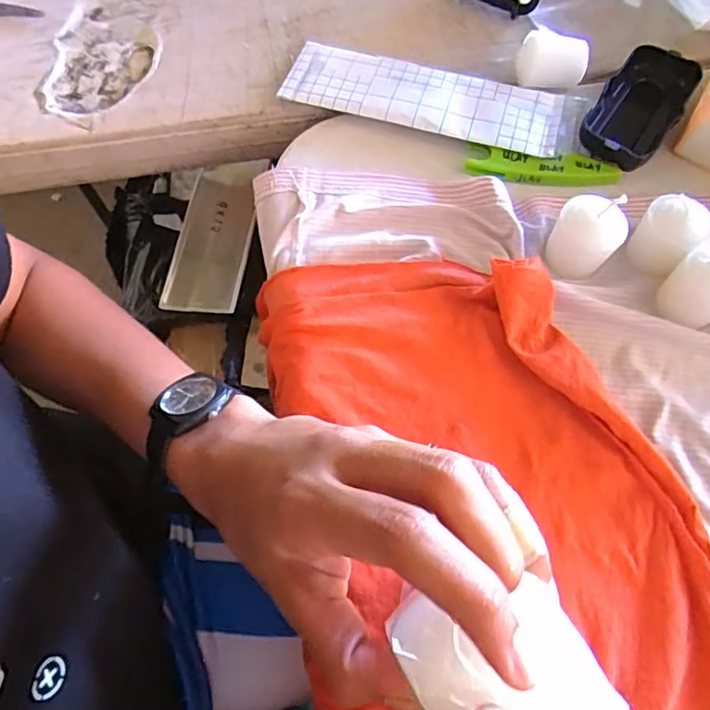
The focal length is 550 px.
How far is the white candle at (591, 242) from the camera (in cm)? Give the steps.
Endpoints: (548, 236), (627, 236)
True size ≈ 4.8 cm
Size in the image = 627 - 548 = 79 px
Depth = focal length × true size / size in the image = 550 × 4.8 / 79 = 33.4 cm
